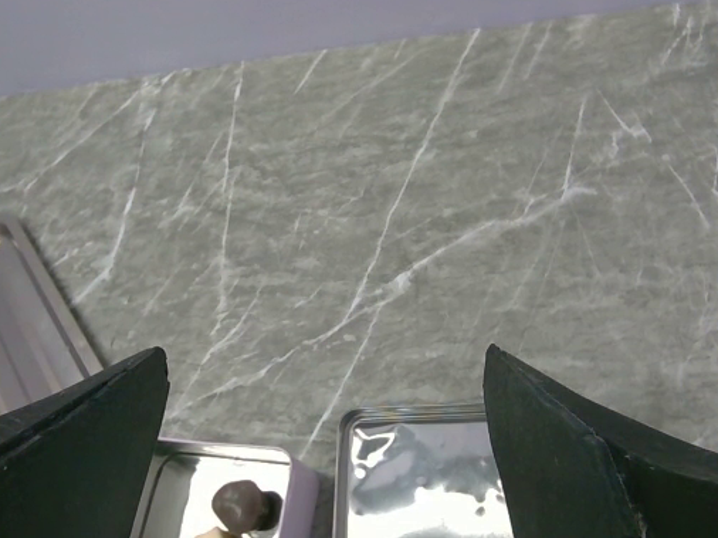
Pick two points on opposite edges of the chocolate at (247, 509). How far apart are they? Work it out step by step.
Real size ≈ 2.9 cm
Edge pixels: (243, 480), (251, 531)
Size in the image = √((251 - 243)² + (531 - 480)²) = 52 px
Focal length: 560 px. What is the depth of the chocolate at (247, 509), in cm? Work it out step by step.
Distance from the camera = focal length · real size / size in the image = 560 · 2.9 / 52 = 31.2 cm
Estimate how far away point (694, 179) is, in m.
0.377
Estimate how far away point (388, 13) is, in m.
0.519
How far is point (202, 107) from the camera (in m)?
0.567
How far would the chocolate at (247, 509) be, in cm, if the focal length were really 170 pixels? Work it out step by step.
Distance from the camera = focal length · real size / size in the image = 170 · 2.9 / 52 = 9.5 cm
